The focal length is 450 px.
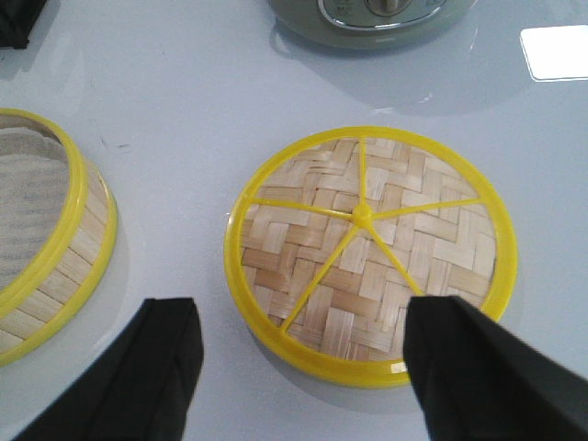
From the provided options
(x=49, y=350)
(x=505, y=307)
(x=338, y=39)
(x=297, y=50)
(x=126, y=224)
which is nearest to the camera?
(x=505, y=307)

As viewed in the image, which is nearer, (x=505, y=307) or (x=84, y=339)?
(x=505, y=307)

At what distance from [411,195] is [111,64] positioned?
0.381 metres

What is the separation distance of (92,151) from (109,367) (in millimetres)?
420

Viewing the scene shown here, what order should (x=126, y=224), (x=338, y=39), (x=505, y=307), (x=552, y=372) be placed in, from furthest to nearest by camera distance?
(x=338, y=39), (x=126, y=224), (x=505, y=307), (x=552, y=372)

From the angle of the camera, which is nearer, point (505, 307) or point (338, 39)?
point (505, 307)

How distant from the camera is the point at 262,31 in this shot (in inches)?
20.69

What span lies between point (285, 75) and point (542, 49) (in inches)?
10.24

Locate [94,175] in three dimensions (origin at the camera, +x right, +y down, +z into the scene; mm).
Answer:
(-170, -30, 394)

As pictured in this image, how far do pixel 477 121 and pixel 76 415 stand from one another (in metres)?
0.421

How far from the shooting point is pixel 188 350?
0.328 ft

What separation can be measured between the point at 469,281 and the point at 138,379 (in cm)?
28.2

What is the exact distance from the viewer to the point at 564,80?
43.4 centimetres

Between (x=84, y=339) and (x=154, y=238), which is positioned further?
(x=154, y=238)

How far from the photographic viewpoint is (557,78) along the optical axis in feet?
1.431

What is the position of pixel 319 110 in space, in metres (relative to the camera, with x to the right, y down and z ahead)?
(0.028, -0.099, 0.452)

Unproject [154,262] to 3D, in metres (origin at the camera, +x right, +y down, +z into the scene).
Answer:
(-0.116, 0.044, 0.385)

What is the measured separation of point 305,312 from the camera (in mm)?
320

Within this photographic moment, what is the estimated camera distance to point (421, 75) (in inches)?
18.10

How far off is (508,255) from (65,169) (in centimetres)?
37.1

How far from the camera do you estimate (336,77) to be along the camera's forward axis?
472 millimetres

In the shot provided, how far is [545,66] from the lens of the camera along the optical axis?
0.446 meters

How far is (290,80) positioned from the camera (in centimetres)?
47.9
